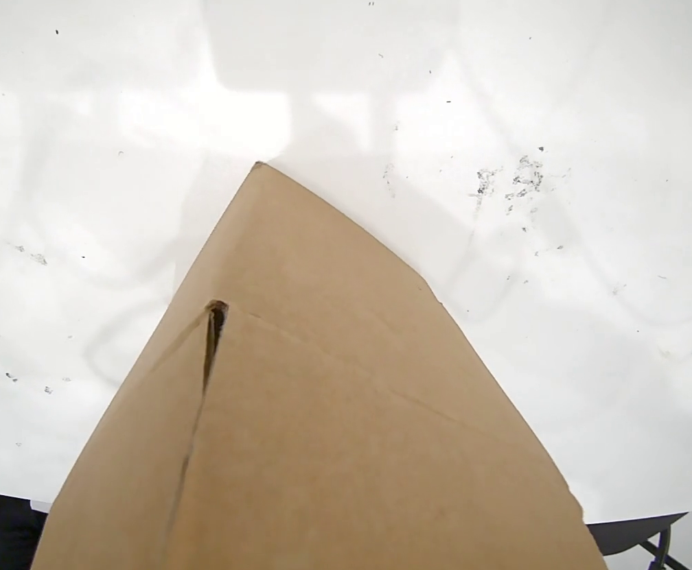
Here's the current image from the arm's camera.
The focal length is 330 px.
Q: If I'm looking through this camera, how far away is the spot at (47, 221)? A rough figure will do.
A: Roughly 12 cm from the viewpoint.
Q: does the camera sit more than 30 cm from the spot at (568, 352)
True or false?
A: false
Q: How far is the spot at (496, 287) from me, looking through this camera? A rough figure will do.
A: Around 16 cm.
